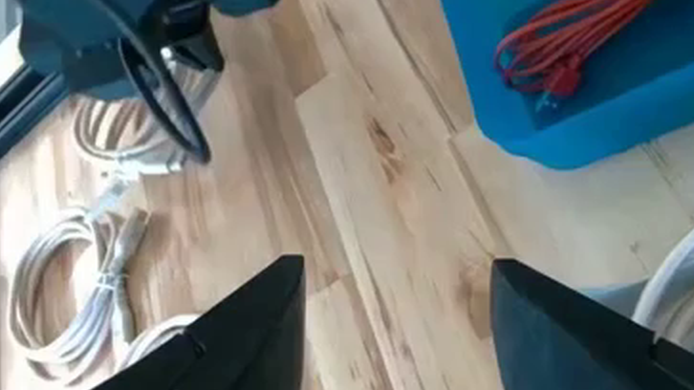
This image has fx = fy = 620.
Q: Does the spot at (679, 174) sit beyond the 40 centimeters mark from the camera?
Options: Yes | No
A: No
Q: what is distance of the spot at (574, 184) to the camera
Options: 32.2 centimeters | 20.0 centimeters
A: 32.2 centimeters
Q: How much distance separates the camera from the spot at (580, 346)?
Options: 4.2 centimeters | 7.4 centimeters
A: 7.4 centimeters
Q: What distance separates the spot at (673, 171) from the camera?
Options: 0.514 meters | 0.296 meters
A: 0.296 meters
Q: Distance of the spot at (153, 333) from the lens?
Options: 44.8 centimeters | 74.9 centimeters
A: 44.8 centimeters
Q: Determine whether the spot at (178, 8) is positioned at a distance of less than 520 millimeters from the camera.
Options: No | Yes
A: Yes
